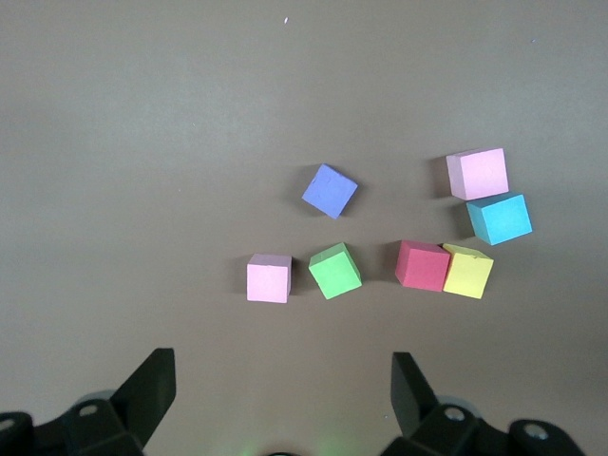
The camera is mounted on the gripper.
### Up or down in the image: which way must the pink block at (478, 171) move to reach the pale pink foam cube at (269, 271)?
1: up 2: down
2: down

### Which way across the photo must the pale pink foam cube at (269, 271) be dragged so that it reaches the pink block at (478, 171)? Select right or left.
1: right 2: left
1: right

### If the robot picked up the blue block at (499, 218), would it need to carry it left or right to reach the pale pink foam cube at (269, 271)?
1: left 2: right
1: left

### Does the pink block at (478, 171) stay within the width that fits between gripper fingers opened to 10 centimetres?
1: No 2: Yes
2: Yes

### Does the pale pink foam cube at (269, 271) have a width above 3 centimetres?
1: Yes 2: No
1: Yes

